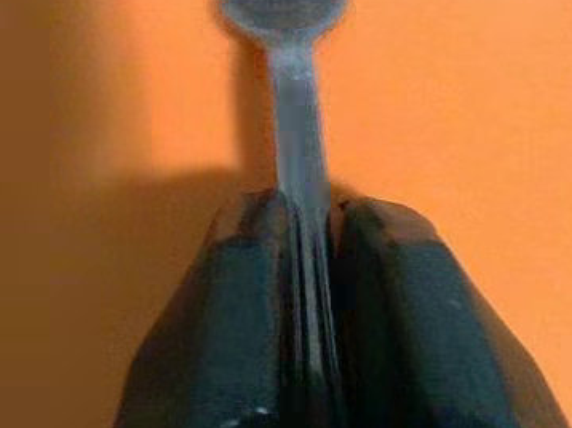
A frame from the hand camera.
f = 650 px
By my estimate, the spot at (320, 336) is 3.4 inches from the camera.
Measured point to point, the spot at (563, 253) and the spot at (80, 56) are 3.6 inches apart.
In this image, the depth of the spot at (80, 56) is roughly 4.6 inches.
